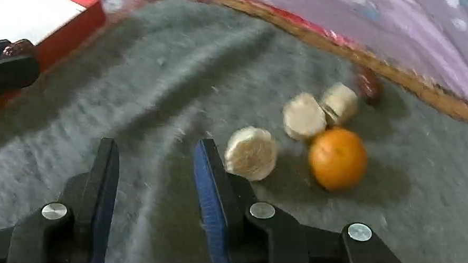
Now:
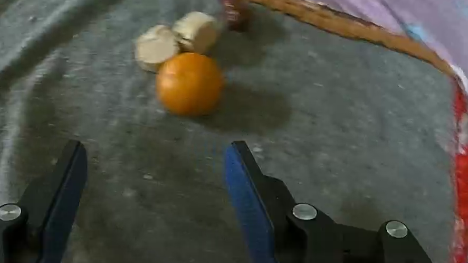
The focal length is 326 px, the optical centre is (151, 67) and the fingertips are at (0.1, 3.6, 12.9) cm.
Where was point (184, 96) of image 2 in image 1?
[339, 173]
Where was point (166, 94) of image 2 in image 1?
[320, 168]
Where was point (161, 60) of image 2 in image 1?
[311, 132]
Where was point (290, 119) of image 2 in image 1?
[409, 193]
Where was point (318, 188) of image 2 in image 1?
[425, 256]
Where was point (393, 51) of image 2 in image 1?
out of view
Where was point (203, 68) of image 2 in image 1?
[355, 147]
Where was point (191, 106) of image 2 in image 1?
[343, 182]
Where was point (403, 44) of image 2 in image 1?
out of view
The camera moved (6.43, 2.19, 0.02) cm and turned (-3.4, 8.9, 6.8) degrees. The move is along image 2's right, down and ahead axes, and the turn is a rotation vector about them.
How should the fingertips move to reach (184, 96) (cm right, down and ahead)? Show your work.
In image 1: (339, 173)
Lens distortion: too large to triangulate
Depth: about 16.2 cm
Right of the camera = (x - centre x) * depth / focal length = (184 - 151) * 16.2 / 326 = 1.6 cm
Down from the camera = (y - centre y) * depth / focal length = (96 - 67) * 16.2 / 326 = 1.4 cm
From the fingertips = (right, down, depth) - fingertips = (1.6, 1.4, 16.2) - (0.1, 3.6, 12.9) = (1.5, -2.2, 3.3) cm
Between the fingers? no
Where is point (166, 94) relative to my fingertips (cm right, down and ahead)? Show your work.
In image 1: (320, 168)
Lens distortion: too large to triangulate
Depth: about 16.8 cm
Right of the camera = (x - centre x) * depth / focal length = (166 - 151) * 16.8 / 326 = 0.8 cm
Down from the camera = (y - centre y) * depth / focal length = (94 - 67) * 16.8 / 326 = 1.4 cm
From the fingertips = (right, down, depth) - fingertips = (0.8, 1.4, 16.8) - (0.1, 3.6, 12.9) = (0.7, -2.2, 3.9) cm
Between the fingers? no
